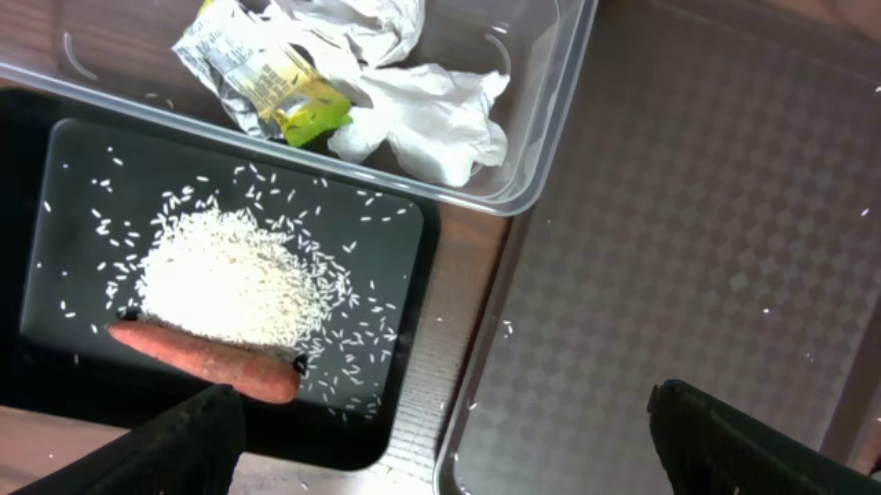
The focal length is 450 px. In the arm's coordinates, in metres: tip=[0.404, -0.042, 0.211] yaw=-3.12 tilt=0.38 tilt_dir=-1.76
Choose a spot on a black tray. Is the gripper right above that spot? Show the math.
Black tray: at (75, 377)
Where the gripper would land: (417, 271)
Offset right in the picture ≈ -0.235 m
Offset up in the picture ≈ -0.074 m
Picture right, in the arm's axes = (cos(yaw), sin(yaw)) = (cos(-3.12), sin(-3.12)) = (-1.000, -0.022)
Picture up, in the arm's axes = (-sin(yaw), cos(yaw)) = (0.022, -1.000)
Move = offset right * picture right + offset up * picture up = -0.235 * (-1.000, -0.022) + (-0.074) * (0.022, -1.000) = (0.233, 0.079) m
Goal = tip + move = (0.404, -0.042) + (0.233, 0.079) = (0.637, 0.037) m
Distance to move = sqrt(0.233^2 + 0.079^2) = 0.246 m
Lined up (within 0.02 m)? 0.246 >= 0.02, so no
